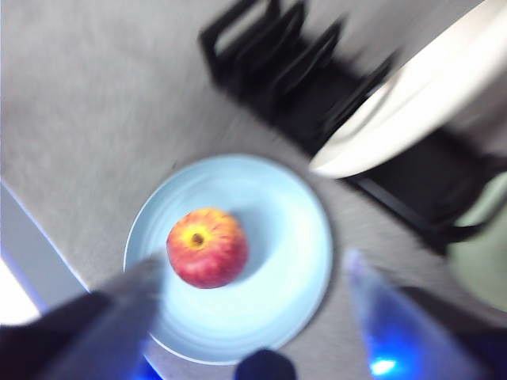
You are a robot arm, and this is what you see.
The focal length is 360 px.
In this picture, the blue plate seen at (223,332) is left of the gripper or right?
Left, I think.
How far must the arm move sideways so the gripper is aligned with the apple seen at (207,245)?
0.044 metres left, approximately.
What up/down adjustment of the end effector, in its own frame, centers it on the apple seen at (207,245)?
You'd move 0.083 metres down.
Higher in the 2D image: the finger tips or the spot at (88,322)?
In the 2D image, the finger tips appear higher than the spot at (88,322).
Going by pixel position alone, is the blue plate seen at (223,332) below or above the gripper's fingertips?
The blue plate seen at (223,332) appears below the gripper's fingertips in the 2D image.
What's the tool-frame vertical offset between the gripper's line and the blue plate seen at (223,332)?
Go 0.175 metres down.
